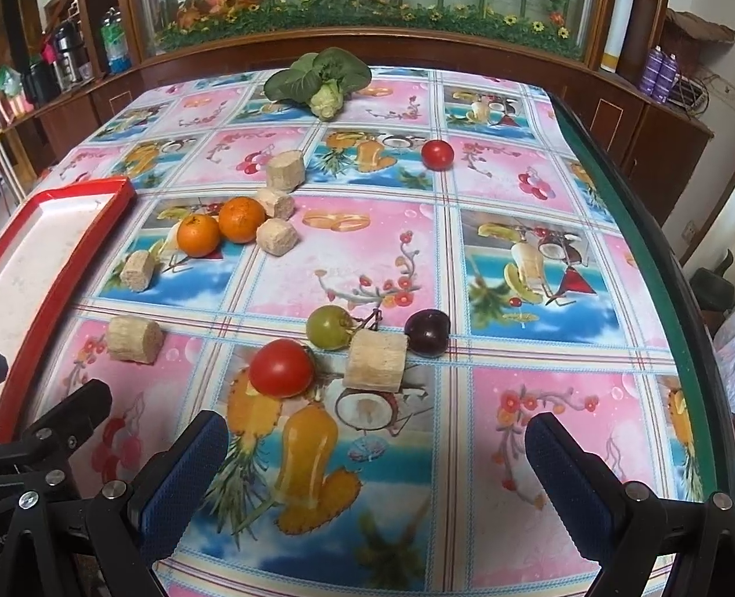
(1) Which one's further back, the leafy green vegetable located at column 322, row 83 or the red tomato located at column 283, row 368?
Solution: I'd go with the leafy green vegetable.
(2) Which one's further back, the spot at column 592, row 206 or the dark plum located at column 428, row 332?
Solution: I'd go with the spot at column 592, row 206.
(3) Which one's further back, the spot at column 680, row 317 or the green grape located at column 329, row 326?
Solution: I'd go with the spot at column 680, row 317.
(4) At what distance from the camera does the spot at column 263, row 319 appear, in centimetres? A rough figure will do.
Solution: Maybe 22 cm.
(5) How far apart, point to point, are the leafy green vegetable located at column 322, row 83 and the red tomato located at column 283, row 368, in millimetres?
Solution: It's about 365 mm.
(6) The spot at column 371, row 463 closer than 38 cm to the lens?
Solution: yep
